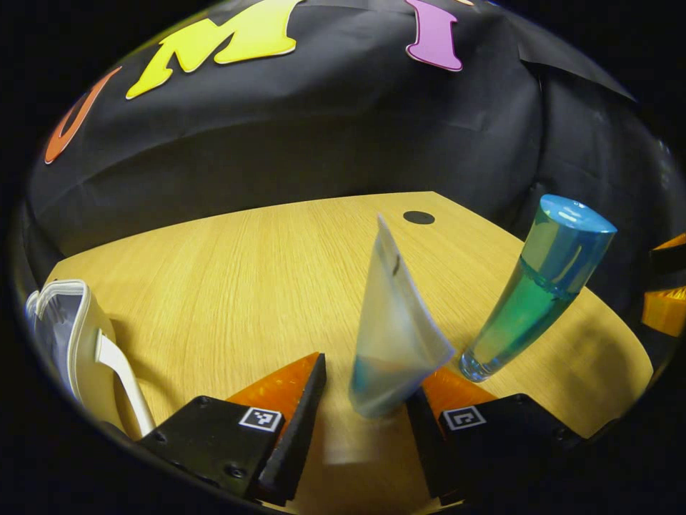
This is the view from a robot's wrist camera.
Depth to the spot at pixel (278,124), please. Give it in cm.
31.3

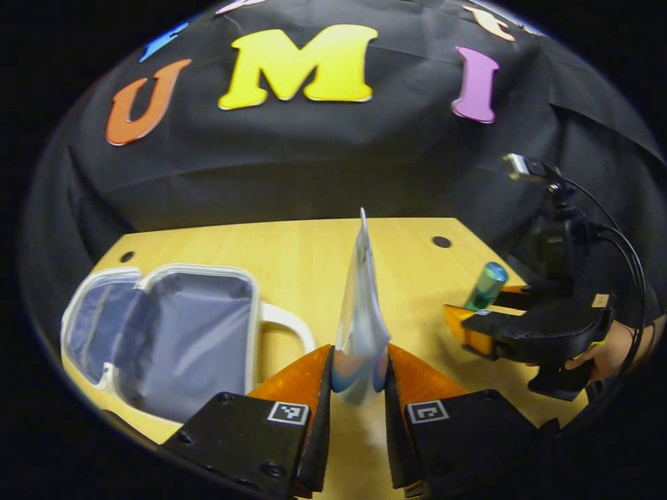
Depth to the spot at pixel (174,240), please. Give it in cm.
50.6

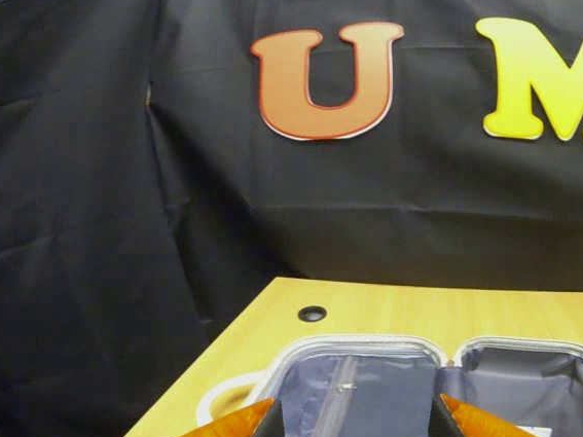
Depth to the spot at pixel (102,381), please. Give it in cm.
68.1

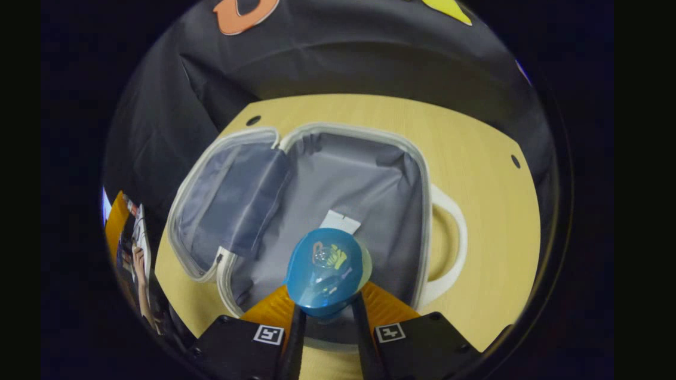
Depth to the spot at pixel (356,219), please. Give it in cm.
28.4

